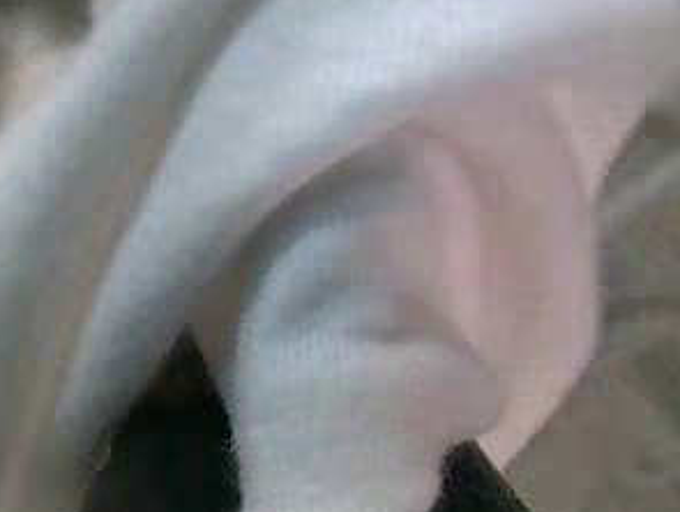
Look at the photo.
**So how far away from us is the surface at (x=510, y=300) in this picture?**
95 millimetres

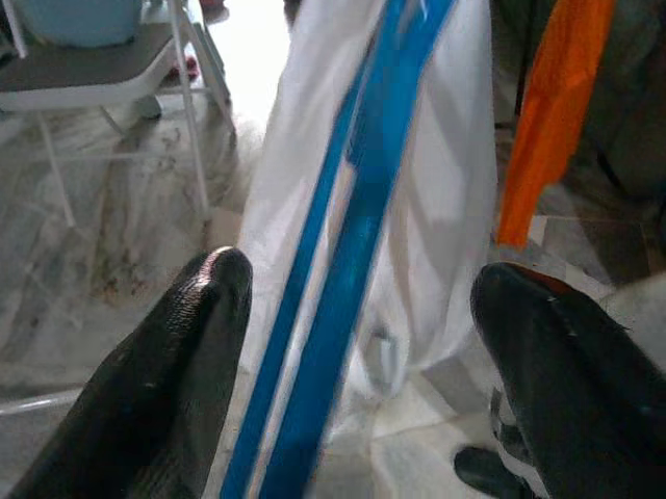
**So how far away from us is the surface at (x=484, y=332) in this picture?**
98 millimetres

